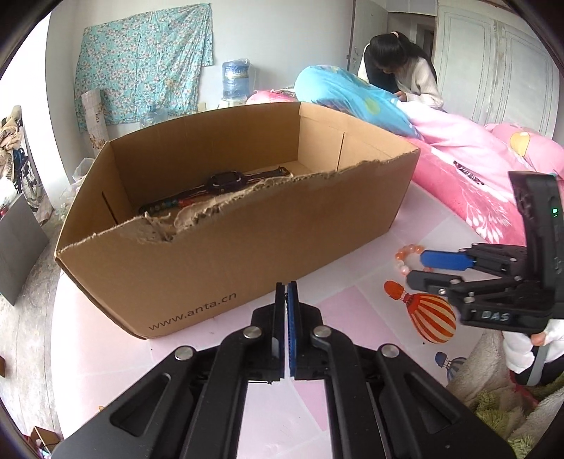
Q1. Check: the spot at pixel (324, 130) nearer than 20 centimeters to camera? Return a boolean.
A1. False

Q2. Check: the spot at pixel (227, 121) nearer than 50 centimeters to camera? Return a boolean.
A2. True

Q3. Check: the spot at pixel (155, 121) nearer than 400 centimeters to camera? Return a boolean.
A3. True

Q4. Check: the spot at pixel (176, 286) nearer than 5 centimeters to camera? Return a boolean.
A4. False

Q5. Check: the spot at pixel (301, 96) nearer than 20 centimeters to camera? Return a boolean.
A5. False

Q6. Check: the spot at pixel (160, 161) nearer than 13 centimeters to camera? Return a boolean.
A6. False

